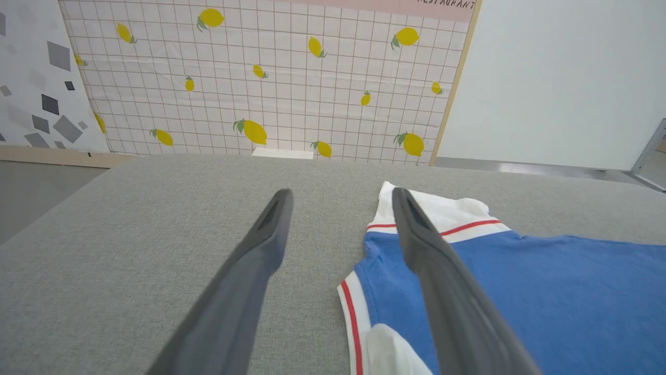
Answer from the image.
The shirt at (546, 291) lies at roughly 22.2 cm from the camera.
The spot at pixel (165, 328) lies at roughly 18.4 cm from the camera.
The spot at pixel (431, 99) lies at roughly 87.4 cm from the camera.
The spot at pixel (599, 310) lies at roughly 20.7 cm from the camera.
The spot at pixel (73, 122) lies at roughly 92.0 cm from the camera.
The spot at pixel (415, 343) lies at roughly 17.9 cm from the camera.
